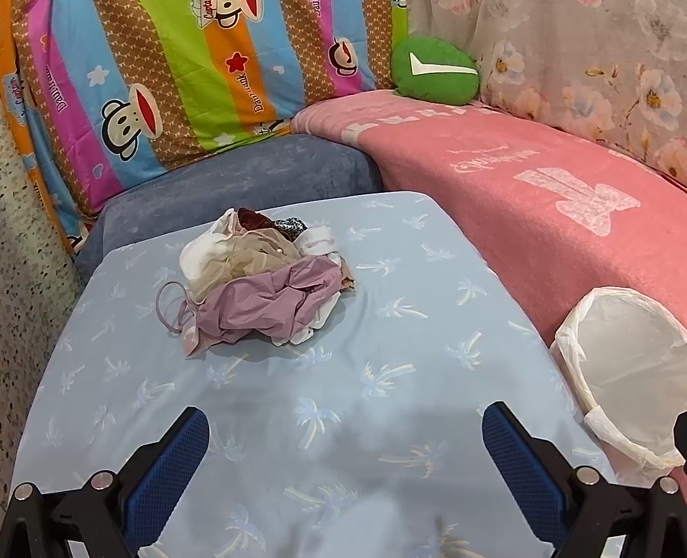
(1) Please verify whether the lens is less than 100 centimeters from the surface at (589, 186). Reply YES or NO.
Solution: YES.
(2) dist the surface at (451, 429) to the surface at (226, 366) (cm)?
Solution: 23.9 centimeters.
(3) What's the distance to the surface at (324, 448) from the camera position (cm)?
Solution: 25.9 centimeters.
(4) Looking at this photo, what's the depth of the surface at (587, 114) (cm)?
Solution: 78.1 centimeters.
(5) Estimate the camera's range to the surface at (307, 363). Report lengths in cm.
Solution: 33.4 centimeters.
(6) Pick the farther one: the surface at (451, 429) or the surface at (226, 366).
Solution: The surface at (226, 366).
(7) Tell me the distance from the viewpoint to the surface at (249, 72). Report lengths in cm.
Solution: 88.2 centimeters.
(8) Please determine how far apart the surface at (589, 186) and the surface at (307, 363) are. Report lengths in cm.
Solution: 65.6 centimeters.
